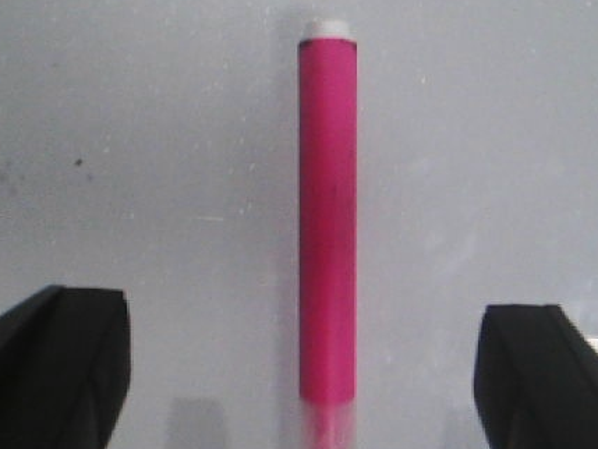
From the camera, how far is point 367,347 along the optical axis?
7.75 inches

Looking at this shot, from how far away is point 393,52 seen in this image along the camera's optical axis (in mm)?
191

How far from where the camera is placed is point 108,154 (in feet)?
0.639

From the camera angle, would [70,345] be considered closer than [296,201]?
Yes

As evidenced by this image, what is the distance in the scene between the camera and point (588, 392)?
0.088 m

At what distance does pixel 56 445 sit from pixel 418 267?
132 millimetres

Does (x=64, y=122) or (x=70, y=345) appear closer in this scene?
(x=70, y=345)

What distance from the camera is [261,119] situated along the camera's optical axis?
0.193 m

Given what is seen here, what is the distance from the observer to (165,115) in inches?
7.63

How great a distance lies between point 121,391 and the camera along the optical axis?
0.109m

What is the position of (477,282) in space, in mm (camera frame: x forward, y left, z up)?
(195, -51, -16)

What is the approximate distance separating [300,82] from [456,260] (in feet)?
0.219

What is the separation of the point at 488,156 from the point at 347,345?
0.217ft

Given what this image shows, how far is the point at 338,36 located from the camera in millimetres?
181

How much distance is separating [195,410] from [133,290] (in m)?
0.039

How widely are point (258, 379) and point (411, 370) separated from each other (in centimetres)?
4.4

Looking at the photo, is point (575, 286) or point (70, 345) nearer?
point (70, 345)

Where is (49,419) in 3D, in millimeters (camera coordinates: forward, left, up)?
(82, 29, -23)

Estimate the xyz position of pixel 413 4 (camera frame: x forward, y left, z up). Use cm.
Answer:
(19.0, -3.2, 6.2)

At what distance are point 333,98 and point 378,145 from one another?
23 millimetres

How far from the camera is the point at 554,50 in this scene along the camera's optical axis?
0.190 metres
